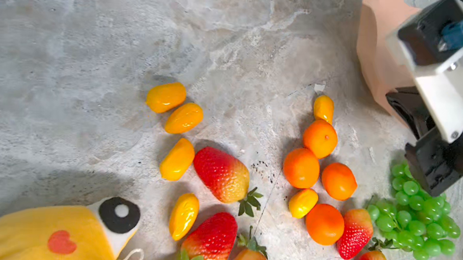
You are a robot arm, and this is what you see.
How wide is one of the strawberries, for grasping purposes, in cm? Answer in JSON.
=> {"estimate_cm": 3.8}
How long is one of the strawberries in reality, in cm? Answer in JSON.
=> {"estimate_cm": 6.1}
If I'm looking through this camera, how far away is the strawberries, in cm? Answer in JSON.
=> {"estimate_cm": 25.2}
